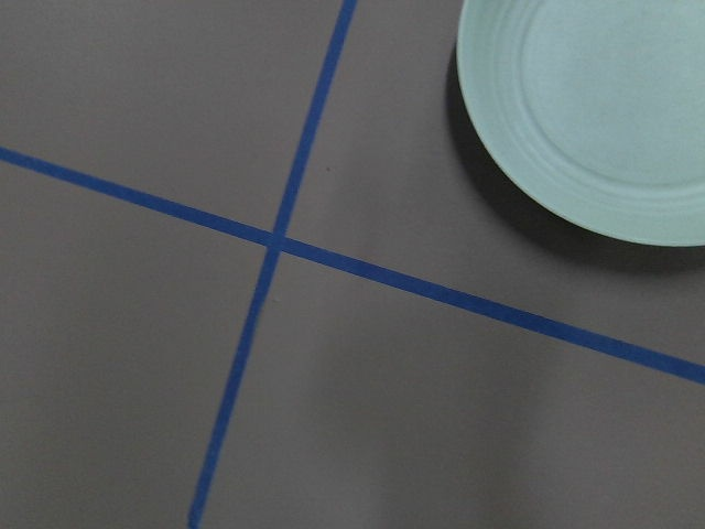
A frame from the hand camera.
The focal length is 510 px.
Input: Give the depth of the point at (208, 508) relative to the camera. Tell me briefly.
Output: That's 35.1 centimetres.
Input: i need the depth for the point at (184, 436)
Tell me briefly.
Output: It's about 35.8 centimetres away.
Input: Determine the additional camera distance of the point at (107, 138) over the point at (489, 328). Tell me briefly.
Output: Around 6.6 centimetres, I think.
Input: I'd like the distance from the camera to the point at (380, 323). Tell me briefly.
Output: It's about 33.4 centimetres away.
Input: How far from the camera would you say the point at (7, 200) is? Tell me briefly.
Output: Around 40.1 centimetres.
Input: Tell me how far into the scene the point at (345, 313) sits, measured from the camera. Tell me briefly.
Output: I'd estimate 33.9 centimetres.
